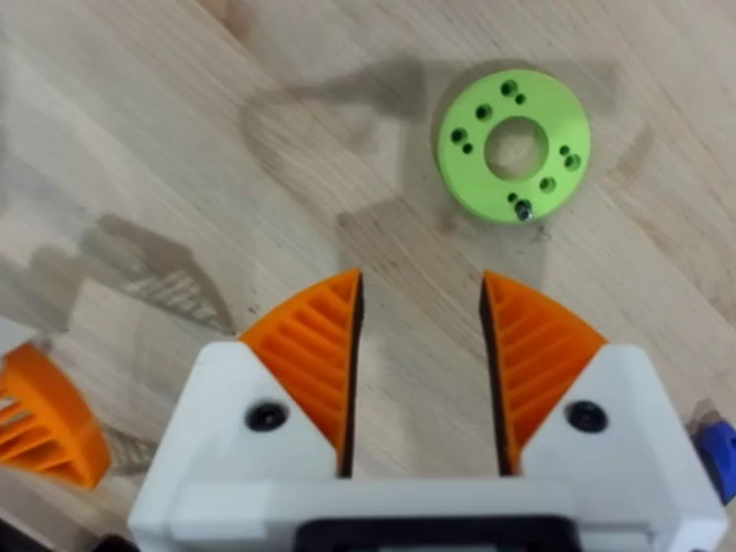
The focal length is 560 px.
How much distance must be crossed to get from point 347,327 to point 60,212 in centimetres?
27.2

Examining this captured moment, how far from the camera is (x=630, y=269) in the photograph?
1.158ft

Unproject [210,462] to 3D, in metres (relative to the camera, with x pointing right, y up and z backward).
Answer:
(-0.029, -0.035, -0.109)

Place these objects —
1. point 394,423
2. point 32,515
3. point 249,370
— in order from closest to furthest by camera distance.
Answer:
point 249,370 < point 394,423 < point 32,515

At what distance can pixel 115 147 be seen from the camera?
0.339 metres

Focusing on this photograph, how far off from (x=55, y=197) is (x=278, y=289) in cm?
14.0

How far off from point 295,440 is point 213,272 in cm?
26.4

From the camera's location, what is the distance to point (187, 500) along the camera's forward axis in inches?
4.00

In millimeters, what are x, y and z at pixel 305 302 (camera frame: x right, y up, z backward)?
(-17, -8, -160)

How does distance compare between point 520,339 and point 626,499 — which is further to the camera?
point 520,339

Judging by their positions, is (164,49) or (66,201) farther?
(66,201)

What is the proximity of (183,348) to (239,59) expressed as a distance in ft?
0.608

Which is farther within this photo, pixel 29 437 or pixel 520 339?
pixel 29 437

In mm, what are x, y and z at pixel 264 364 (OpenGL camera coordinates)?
(-24, -21, -137)

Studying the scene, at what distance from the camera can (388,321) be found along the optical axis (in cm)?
36.7

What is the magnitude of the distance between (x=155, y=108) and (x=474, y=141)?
184mm

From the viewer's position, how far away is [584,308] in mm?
362

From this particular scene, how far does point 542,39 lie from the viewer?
1.031 ft

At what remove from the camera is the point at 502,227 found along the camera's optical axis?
13.67 inches

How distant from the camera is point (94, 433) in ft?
0.728

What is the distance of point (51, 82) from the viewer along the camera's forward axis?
329mm

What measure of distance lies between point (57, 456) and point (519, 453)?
17.9cm

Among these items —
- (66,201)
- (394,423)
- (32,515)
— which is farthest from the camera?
(32,515)
